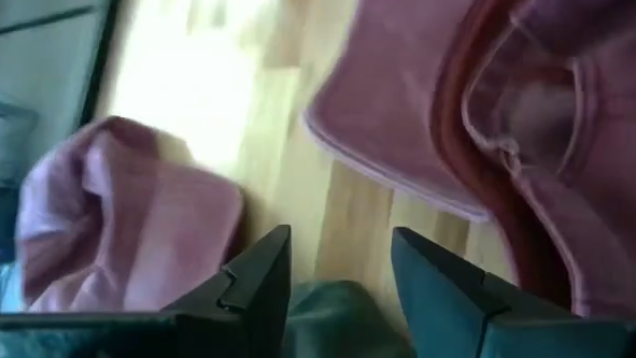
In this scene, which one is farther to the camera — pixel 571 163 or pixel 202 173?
pixel 202 173

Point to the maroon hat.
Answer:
(509, 128)

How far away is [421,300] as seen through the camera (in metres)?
0.083

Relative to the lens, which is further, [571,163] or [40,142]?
[40,142]

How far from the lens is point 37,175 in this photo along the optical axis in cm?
30.0

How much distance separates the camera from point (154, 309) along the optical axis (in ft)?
0.798

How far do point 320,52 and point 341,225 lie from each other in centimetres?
13.0

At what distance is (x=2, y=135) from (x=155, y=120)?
298.6cm

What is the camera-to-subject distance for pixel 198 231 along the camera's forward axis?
0.810ft

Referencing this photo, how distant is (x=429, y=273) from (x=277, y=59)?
241mm

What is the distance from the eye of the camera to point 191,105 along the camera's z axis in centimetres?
32.4

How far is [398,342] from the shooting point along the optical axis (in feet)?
0.579

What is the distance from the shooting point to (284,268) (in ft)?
0.298

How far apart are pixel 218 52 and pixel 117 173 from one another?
0.138 m

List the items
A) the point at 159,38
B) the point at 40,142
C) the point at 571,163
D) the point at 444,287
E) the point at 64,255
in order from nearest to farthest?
the point at 444,287
the point at 571,163
the point at 64,255
the point at 159,38
the point at 40,142

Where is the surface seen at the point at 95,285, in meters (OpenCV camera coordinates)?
(-0.162, 0.078, 0.249)

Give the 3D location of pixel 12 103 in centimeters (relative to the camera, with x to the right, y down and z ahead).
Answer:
(-218.1, -53.7, 246.1)

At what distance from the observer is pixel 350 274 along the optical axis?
0.720 ft
